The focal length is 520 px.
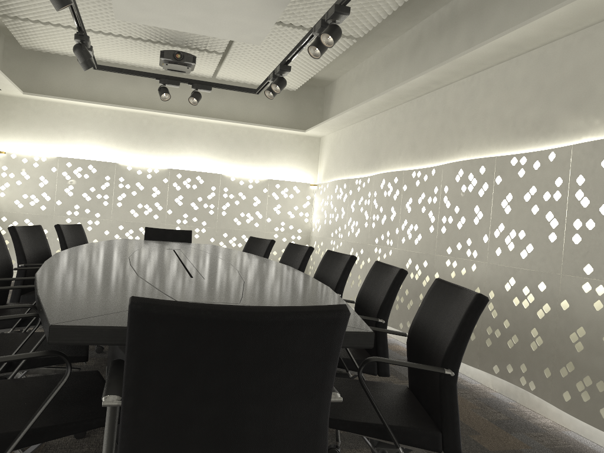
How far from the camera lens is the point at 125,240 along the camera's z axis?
4.09m

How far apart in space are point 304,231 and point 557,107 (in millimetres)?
4067

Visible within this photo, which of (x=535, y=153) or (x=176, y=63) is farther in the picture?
(x=176, y=63)

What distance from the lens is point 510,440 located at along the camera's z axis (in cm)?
238

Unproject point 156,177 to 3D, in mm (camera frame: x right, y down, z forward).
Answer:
(-1687, -571, 6068)

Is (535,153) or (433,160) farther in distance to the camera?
(433,160)

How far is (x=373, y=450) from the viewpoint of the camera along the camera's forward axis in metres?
1.50

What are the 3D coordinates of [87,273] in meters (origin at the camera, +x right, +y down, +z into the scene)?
(-0.79, 0.17, 1.92)

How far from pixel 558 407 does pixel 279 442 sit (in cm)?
206

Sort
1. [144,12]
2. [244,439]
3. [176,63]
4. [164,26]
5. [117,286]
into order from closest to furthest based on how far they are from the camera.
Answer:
1. [244,439]
2. [117,286]
3. [144,12]
4. [164,26]
5. [176,63]

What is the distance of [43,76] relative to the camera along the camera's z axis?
5.82 metres

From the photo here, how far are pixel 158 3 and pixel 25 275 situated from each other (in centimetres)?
178

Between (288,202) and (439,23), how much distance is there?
3012 mm

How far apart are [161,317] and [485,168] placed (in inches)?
110

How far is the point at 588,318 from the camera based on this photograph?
2450 millimetres

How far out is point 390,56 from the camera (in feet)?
16.1

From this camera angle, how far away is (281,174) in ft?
21.7

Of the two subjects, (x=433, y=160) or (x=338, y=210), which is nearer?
(x=433, y=160)

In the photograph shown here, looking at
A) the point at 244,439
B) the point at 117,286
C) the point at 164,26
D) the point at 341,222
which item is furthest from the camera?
the point at 341,222

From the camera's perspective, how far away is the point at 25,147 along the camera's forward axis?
579cm

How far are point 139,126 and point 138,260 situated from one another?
3.94 m

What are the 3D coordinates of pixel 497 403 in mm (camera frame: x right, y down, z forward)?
(1081, 980, 2891)

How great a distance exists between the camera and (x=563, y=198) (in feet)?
8.67
